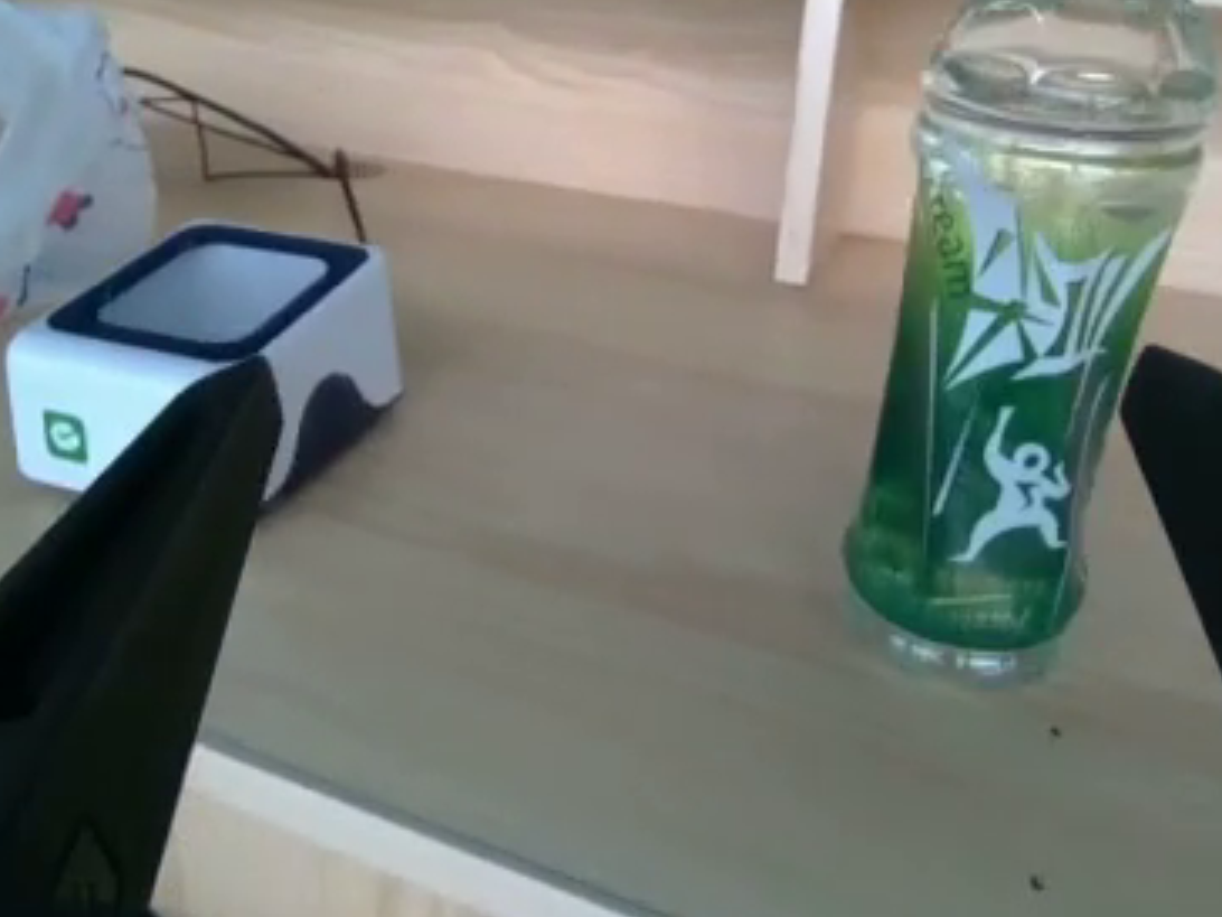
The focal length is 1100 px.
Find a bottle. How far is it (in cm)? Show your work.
Location: (1032, 300)
Edge pixels: (915, 221), (1167, 261)
Size in the image = √((1167 - 915)² + (261 - 221)²) = 255 px
Actual size ≈ 5.7 cm
Depth = focal length × actual size / size in the image = 1100 × 5.7 / 255 = 24.6 cm
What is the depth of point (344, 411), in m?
0.41
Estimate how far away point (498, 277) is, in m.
0.57
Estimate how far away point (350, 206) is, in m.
0.67
